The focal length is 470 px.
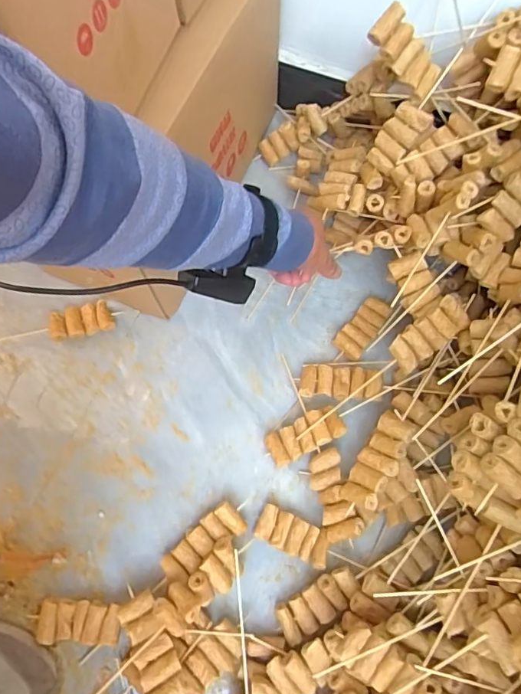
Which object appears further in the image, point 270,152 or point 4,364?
point 270,152

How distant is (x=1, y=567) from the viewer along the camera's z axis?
509 mm

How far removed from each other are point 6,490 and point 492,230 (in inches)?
23.85

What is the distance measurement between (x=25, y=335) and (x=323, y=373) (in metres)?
0.379

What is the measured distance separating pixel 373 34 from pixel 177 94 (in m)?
0.211

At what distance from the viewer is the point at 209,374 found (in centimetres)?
58.6

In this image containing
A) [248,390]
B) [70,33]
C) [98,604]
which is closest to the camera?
[70,33]

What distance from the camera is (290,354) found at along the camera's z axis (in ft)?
1.966

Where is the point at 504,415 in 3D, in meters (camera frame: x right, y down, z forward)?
(0.199, 0.056, 0.382)

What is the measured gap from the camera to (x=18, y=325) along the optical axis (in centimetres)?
60.8

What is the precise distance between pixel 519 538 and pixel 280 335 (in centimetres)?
33.9

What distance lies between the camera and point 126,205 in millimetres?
261

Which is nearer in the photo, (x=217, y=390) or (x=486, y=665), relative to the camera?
(x=486, y=665)

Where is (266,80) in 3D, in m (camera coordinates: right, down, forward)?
(0.008, -0.364, 0.649)

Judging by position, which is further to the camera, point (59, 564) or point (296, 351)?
point (296, 351)

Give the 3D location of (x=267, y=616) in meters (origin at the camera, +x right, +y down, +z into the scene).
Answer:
(0.007, 0.282, 0.490)

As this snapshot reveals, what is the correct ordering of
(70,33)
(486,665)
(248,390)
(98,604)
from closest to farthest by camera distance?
(70,33) → (486,665) → (98,604) → (248,390)

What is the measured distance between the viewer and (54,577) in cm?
51.0

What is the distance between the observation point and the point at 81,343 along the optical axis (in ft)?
2.001

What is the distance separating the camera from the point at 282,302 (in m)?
0.619

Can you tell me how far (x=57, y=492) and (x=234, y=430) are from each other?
8.51 inches

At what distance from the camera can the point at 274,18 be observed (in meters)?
0.587

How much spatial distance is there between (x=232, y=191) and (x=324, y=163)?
1.157 ft
